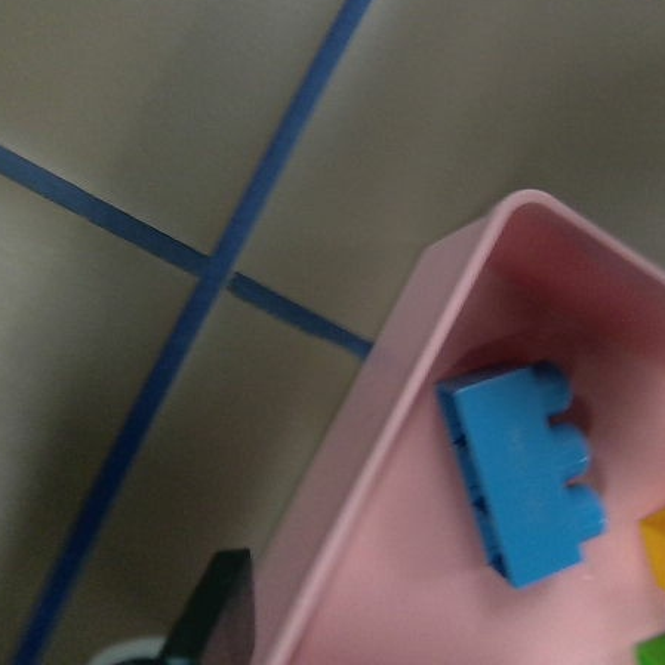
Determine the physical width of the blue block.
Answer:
60 mm.
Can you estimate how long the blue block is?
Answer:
97 mm.
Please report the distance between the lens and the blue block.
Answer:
306 mm.
